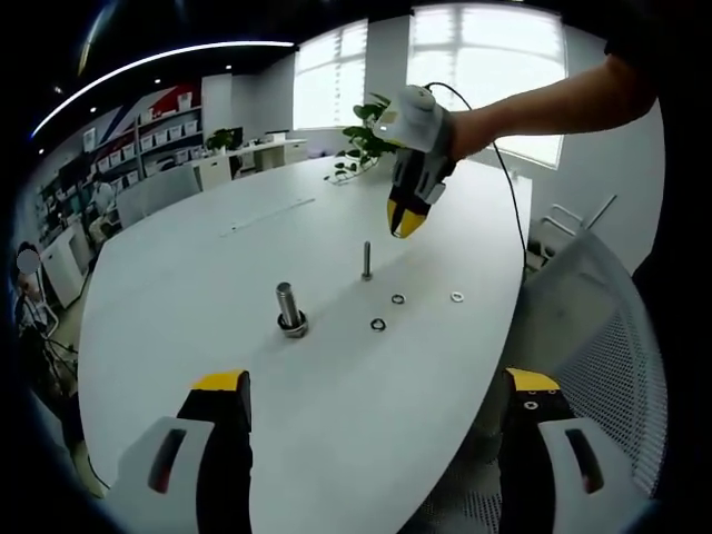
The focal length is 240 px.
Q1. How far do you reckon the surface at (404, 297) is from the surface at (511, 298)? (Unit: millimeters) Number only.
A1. 180

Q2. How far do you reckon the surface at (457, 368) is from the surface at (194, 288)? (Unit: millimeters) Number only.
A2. 412

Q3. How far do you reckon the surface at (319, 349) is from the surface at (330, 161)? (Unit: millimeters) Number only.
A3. 1205

